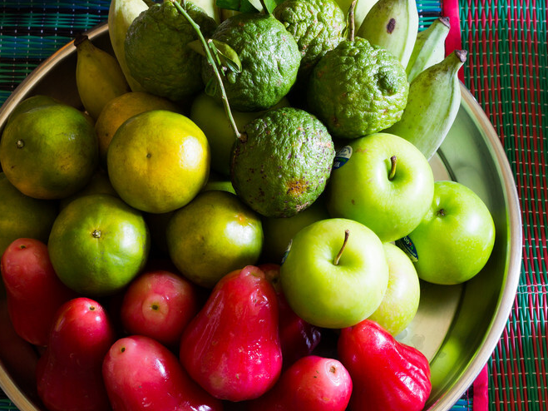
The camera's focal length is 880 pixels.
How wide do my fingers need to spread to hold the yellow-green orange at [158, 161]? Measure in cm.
My estimate is 6.4 centimetres.
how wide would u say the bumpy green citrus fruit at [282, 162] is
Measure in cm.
About 6.9 centimetres across.
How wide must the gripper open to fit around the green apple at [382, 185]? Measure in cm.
About 7.1 centimetres.
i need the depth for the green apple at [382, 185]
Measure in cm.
Looks like 57.3 centimetres.
